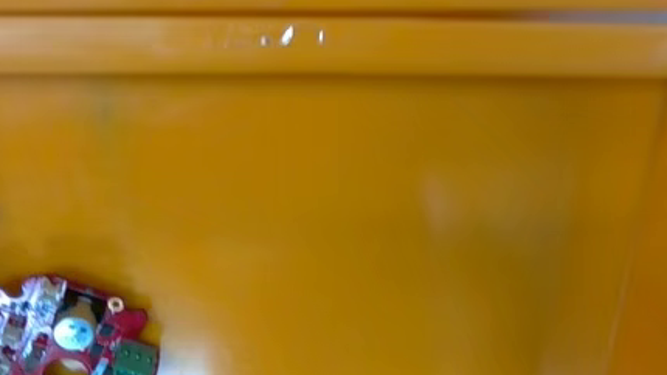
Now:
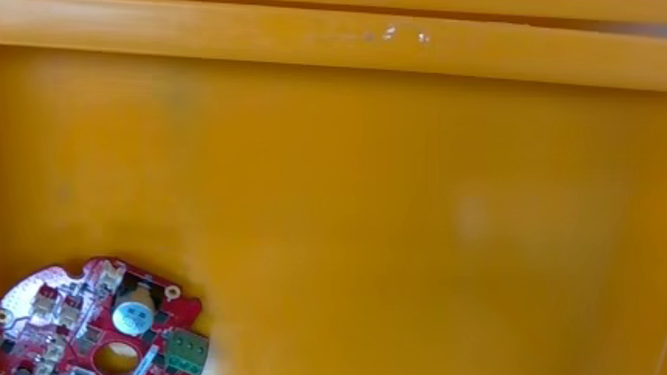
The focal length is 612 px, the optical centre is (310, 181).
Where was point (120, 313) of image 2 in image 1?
[60, 330]
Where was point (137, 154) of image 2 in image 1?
[68, 168]
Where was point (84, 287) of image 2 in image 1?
[25, 305]
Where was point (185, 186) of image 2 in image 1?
[119, 198]
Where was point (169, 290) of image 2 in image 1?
[112, 303]
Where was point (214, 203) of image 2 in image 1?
[151, 213]
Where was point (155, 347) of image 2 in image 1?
[105, 360]
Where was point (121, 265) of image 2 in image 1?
[60, 281]
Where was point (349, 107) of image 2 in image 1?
[277, 108]
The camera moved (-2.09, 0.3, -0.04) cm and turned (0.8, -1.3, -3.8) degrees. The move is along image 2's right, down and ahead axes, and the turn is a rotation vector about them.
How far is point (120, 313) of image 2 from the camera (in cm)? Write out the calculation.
Match in image 1: (60, 330)
Lens distortion: small
Without the rotation = (60, 330) rotated by (-0.8, 1.3, 3.8) degrees = (66, 321)
Parallax in x = 66 - 120 = -54 px
Pixels from centre = 66 - 310 = -244 px
Depth = (focal length × move right - pixels from centre × move ahead) / parallax = (612 × (-2.09) - (-244) × (-0.04)) / (-54) = (-1279.08 - 9.76) / (-54) = -1288.84 / (-54) = 23.9 cm
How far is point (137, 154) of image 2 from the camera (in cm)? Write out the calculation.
Match in image 1: (68, 168)
Lens distortion: small
Without the rotation = (68, 168) rotated by (-0.8, 1.3, 3.8) degrees = (85, 161)
Parallax in x = 85 - 137 = -52 px
Pixels from centre = 85 - 310 = -225 px
Depth = (focal length × move right - pixels from centre × move ahead) / parallax = (612 × (-2.09) - (-225) × (-0.04)) / (-52) = (-1279.08 - 9) / (-52) = -1288.08 / (-52) = 24.8 cm
